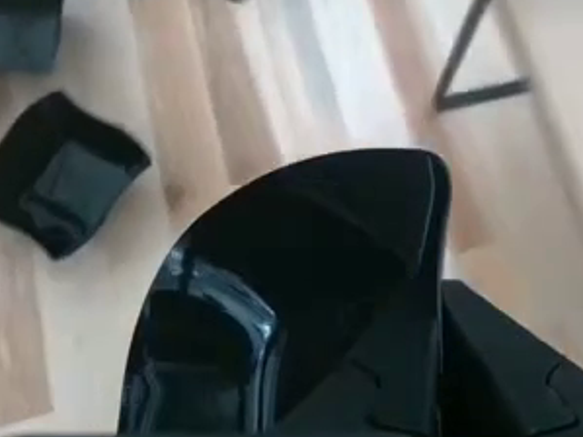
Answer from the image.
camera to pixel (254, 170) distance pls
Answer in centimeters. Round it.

around 44 cm

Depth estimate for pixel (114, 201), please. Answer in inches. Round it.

around 17 in

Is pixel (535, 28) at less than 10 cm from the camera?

no

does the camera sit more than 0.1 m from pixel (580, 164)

yes

